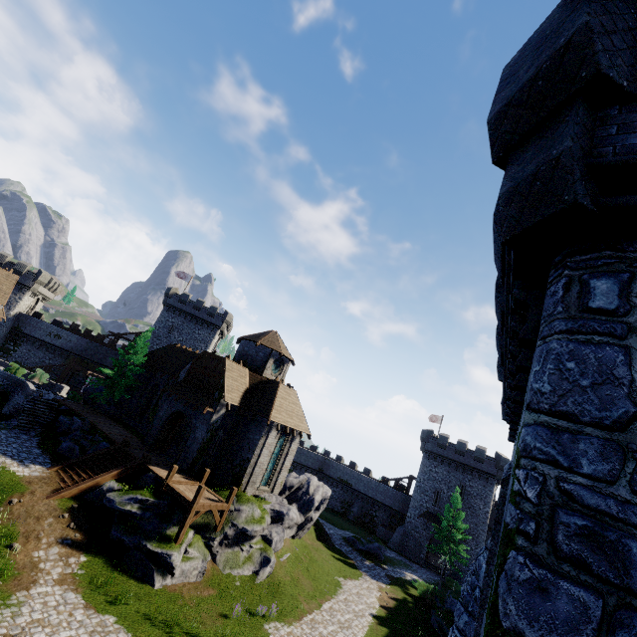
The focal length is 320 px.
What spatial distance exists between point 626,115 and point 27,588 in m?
23.3

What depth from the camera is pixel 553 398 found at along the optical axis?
286cm

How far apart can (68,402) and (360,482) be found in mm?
43665

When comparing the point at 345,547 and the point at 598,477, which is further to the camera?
the point at 345,547

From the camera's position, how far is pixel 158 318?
53188 millimetres

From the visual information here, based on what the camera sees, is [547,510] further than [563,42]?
No

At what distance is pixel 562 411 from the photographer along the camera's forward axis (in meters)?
2.77

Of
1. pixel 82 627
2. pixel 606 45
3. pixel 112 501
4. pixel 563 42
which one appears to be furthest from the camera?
pixel 112 501

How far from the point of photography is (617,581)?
7.11ft

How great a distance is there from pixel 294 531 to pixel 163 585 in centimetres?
1266

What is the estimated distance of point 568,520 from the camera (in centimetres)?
241

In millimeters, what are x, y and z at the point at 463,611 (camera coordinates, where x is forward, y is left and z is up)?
(8656, -3936, -7966)

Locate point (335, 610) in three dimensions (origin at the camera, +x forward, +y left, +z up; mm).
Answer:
(22281, -1219, -20436)

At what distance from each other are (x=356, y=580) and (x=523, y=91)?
36547 mm

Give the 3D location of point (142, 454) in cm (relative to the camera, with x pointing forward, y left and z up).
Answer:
(2419, 1334, -1032)

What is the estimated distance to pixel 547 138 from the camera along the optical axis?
3490 millimetres

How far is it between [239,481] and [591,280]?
87.5ft

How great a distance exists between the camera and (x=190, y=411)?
26.2 meters

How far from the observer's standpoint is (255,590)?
20422 millimetres

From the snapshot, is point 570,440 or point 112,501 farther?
point 112,501

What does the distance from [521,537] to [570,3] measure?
5690 mm

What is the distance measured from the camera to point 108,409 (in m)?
31.5

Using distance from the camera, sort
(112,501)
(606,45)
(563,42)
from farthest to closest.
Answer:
(112,501) → (563,42) → (606,45)
